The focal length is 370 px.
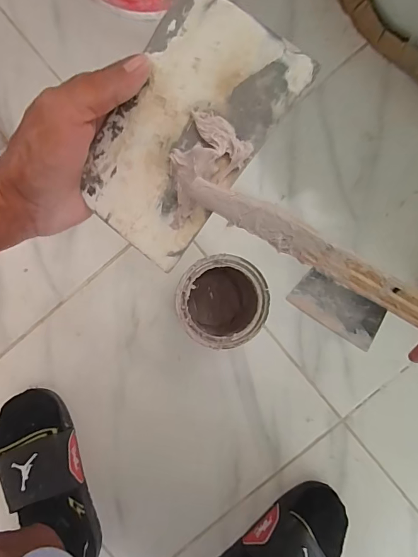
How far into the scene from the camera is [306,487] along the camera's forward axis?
0.534 m

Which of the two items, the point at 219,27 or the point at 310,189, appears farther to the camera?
the point at 310,189

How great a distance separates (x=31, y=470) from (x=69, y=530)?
87 millimetres

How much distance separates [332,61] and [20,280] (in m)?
0.529

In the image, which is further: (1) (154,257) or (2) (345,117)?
(2) (345,117)

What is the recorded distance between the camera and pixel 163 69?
0.784ft

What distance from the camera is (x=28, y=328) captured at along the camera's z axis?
51.9 centimetres

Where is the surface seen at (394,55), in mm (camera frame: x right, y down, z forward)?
(240, -289, 546)

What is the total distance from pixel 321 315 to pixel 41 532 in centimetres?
45.0

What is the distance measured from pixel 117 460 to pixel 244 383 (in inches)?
8.69

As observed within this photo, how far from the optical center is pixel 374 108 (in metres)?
0.570

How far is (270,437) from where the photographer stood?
1.793 ft

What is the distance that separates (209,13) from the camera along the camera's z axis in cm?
22.9

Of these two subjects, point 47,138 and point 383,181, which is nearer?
point 47,138

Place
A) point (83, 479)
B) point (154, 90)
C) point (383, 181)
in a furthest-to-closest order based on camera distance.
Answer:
point (383, 181) → point (83, 479) → point (154, 90)

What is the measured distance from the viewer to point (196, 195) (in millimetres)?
229

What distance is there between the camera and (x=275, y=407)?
0.551 meters

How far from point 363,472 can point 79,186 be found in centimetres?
56.1

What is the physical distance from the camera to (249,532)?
535 millimetres

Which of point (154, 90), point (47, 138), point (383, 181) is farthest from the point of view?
point (383, 181)

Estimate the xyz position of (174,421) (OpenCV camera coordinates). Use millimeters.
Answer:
(-54, 216, 541)

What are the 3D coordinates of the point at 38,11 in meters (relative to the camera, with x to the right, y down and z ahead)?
(-0.240, -0.367, 0.538)

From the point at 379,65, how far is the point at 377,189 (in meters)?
0.167
